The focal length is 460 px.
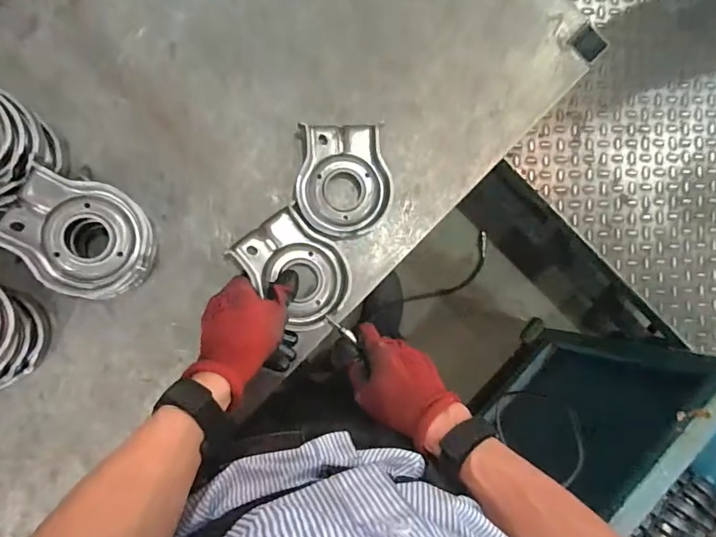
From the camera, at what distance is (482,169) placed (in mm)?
538

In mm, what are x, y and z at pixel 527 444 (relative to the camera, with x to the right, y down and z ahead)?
(394, 407, 1067)

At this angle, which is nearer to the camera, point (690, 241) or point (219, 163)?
point (219, 163)

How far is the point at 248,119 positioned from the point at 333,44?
13.0 centimetres

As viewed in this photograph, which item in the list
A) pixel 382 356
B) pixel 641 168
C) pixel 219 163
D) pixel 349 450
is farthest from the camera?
pixel 641 168

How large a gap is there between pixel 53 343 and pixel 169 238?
0.160 m

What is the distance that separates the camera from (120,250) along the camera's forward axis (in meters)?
0.441

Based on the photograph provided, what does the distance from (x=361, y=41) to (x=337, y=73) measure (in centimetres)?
4.8

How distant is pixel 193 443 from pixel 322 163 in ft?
1.016

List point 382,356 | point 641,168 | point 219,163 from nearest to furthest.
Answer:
point 382,356, point 219,163, point 641,168

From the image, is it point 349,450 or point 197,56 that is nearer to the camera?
point 349,450

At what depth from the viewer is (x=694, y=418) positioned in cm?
67.1

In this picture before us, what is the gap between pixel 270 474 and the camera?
0.338 m

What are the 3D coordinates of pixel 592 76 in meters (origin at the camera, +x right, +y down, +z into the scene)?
(0.517, -0.424, 1.017)

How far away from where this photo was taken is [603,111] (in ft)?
3.403

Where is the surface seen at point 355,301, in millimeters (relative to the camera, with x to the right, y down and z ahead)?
(-3, 37, 512)

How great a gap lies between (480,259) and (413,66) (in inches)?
33.08

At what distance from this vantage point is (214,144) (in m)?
0.514

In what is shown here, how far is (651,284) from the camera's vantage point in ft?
3.433

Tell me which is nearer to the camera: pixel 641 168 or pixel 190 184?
pixel 190 184

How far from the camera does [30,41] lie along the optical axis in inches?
19.51

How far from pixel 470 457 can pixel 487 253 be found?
3.180 ft

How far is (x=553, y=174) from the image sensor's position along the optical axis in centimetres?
101.9
